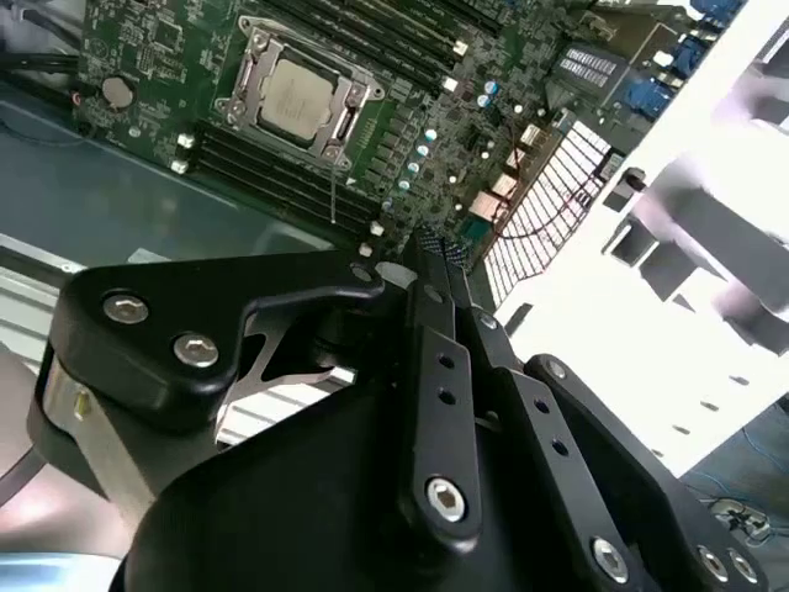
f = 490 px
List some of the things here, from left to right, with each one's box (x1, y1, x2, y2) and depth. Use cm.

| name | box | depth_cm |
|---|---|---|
| green motherboard | [75, 0, 567, 254] | 33.1 |
| black RAM slot | [197, 153, 369, 236] | 35.7 |
| black RAM slot | [198, 123, 380, 220] | 34.0 |
| black RAM slot | [201, 144, 370, 224] | 35.2 |
| black RAM slot | [201, 163, 364, 242] | 36.5 |
| black RAM slot | [269, 0, 440, 90] | 30.2 |
| black RAM slot | [306, 0, 454, 75] | 30.3 |
| black RAM slot | [348, 0, 461, 68] | 29.8 |
| white perforated metal panel | [497, 0, 789, 475] | 46.7 |

